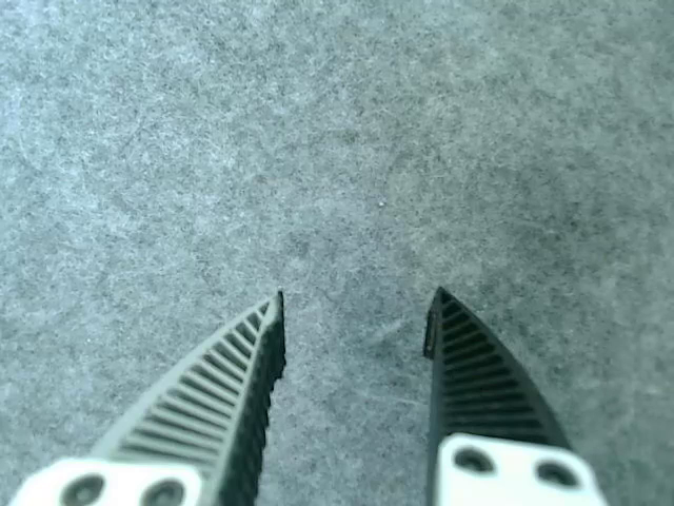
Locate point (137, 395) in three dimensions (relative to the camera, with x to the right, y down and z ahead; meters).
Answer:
(-0.069, 0.048, 0.166)

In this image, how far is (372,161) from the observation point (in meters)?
0.172

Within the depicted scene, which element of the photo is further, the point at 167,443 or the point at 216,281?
the point at 216,281

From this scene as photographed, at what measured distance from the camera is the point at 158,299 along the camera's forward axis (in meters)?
0.168

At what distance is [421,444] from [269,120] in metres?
0.127

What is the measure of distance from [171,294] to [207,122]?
0.063 m

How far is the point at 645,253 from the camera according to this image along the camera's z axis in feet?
0.566

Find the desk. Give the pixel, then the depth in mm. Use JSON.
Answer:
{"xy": [317, 128], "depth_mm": 172}

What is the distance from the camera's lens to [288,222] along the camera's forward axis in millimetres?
171

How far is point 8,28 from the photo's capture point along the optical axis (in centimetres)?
17.2

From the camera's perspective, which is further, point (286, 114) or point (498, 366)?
point (286, 114)

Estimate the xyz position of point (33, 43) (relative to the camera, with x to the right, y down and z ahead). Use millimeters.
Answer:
(-110, -77, 172)

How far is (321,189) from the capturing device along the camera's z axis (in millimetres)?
171

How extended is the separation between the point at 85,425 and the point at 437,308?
12.9 centimetres

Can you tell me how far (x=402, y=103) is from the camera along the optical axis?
173mm

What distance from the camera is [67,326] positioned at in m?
0.167

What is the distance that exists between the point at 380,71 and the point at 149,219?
9.9 centimetres
